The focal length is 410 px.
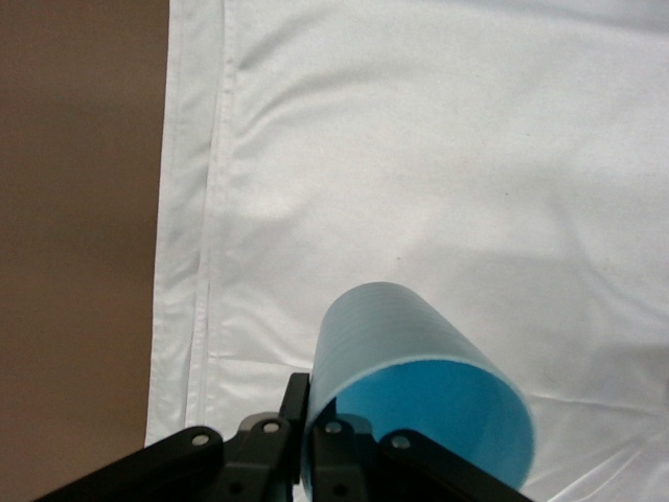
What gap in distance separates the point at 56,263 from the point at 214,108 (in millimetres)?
210

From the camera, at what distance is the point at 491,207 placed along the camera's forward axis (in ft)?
1.085

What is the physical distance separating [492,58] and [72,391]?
0.495m

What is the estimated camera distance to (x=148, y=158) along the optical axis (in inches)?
13.31

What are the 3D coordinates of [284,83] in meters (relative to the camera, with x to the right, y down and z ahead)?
(-0.041, -0.133, 0.313)

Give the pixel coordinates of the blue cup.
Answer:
(418, 366)

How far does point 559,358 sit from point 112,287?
417 mm

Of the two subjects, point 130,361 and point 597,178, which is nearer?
point 597,178

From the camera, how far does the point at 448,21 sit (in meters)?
0.294

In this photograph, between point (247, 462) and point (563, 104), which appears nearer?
point (247, 462)

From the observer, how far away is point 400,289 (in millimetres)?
211

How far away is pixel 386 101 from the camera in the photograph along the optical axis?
0.312m

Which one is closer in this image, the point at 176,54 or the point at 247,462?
the point at 247,462

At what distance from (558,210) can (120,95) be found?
1.206ft

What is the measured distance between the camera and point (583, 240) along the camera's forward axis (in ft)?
1.095

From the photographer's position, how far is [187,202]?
1.132ft

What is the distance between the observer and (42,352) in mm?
400

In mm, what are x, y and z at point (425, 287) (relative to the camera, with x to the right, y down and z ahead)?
(77, 27, 354)
